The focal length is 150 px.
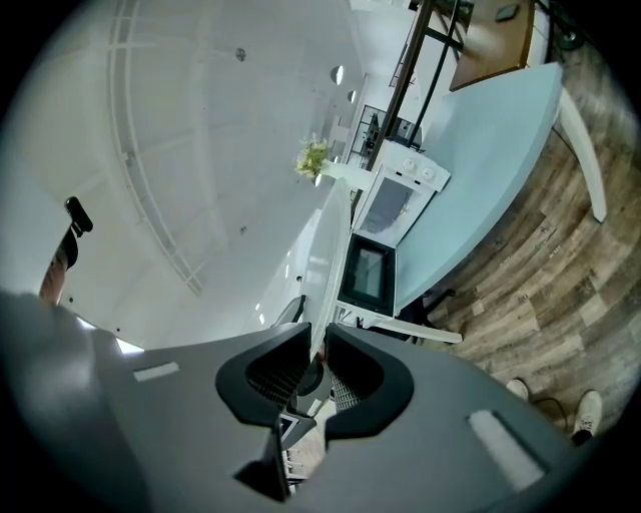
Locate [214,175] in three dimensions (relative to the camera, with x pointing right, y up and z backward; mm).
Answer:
(-2010, 1418, -2342)

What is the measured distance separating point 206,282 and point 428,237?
3.838 meters

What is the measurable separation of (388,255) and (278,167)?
4.389 m

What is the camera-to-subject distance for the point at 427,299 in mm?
1209

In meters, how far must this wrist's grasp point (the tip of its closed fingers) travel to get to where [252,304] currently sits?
3.785

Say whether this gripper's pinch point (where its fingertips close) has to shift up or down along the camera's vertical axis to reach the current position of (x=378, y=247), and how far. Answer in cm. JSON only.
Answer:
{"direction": "up", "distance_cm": 6.6}

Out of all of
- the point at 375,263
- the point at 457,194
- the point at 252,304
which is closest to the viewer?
the point at 457,194

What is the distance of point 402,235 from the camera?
0.658m

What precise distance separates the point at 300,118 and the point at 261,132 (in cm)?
171.4

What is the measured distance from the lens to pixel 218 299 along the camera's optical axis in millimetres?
2913

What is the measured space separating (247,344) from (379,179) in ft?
2.015

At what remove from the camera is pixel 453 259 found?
33.9 centimetres

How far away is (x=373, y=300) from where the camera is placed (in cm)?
53.6

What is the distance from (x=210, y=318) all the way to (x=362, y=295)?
11.779 feet

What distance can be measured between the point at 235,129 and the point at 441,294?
400.5 cm

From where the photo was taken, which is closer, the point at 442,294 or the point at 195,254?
the point at 442,294

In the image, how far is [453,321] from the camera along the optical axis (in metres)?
0.843

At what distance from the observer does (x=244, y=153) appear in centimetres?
275.7

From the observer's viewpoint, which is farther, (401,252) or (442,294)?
(442,294)

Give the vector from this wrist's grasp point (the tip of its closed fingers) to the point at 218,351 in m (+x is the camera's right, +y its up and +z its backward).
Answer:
(-0.045, 0.002, 0.047)

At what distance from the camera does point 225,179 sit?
2.624 meters

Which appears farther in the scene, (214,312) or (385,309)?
(214,312)

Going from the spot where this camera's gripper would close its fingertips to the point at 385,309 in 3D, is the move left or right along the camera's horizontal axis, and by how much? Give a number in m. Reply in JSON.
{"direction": "right", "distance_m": 0.244}

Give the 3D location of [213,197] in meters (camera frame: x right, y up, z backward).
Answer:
(-2.118, 1.045, -2.531)

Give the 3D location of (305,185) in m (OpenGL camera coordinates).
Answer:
(-0.583, 2.488, -5.511)

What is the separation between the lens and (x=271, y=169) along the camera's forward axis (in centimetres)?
376.8

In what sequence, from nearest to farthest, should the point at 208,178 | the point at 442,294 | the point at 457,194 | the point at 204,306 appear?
the point at 457,194 → the point at 442,294 → the point at 208,178 → the point at 204,306
